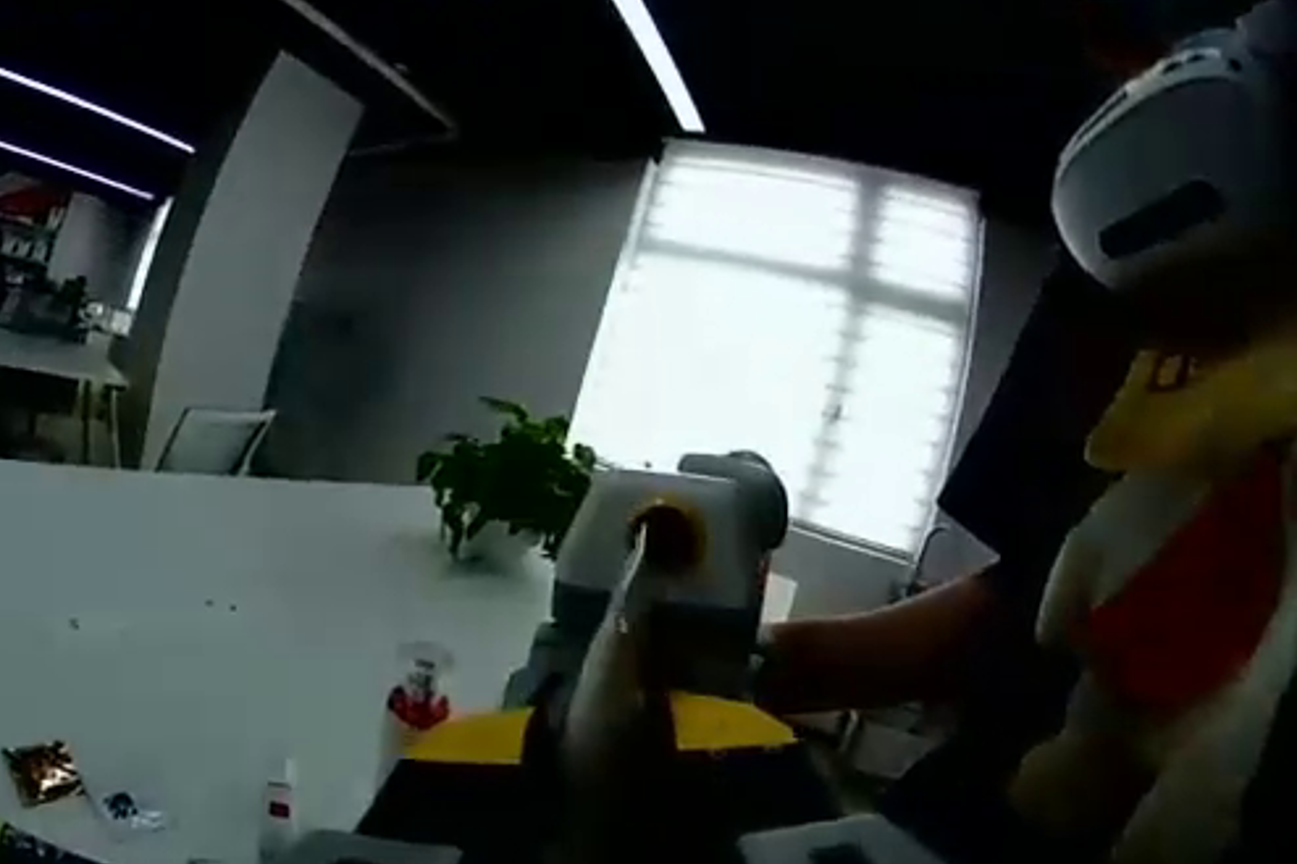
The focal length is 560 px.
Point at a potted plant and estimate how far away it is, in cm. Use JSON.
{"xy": [510, 489], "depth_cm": 106.1}
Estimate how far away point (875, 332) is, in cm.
231.3
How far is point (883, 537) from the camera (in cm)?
222.0
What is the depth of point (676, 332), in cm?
265.2
